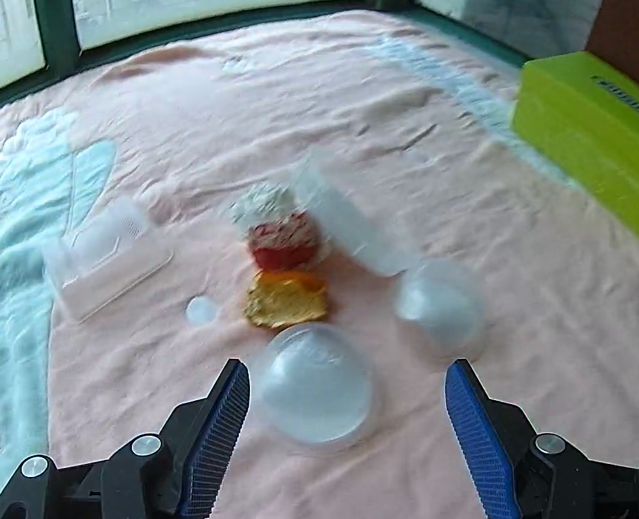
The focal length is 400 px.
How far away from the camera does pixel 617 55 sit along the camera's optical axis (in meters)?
0.346

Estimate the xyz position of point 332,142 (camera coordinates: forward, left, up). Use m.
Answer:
(0.353, -0.011, 0.106)

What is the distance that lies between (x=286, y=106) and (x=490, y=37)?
48.5 centimetres

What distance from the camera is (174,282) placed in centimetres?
24.5

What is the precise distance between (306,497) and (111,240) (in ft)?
0.614

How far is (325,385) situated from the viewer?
20.5 centimetres

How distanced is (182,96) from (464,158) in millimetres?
305

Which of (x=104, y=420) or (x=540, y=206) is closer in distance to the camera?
(x=104, y=420)

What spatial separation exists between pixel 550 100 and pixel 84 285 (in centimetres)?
43.1

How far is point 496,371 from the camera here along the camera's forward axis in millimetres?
212

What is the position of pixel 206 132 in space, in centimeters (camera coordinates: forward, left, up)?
(35.8, 10.7, 12.0)

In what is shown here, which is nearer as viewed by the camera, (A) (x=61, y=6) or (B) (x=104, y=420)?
(B) (x=104, y=420)

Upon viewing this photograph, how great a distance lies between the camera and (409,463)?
0.584 ft

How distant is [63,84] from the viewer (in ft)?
1.424

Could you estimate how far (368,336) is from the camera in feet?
0.743

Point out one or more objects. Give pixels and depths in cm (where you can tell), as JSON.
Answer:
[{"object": "crumpled wrappers", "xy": [281, 239], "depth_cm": 22.2}, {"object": "clear lid", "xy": [353, 220]}]

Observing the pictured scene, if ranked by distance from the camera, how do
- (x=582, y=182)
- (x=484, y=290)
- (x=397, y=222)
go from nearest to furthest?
(x=484, y=290) → (x=397, y=222) → (x=582, y=182)

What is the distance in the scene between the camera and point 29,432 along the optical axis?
0.169 metres
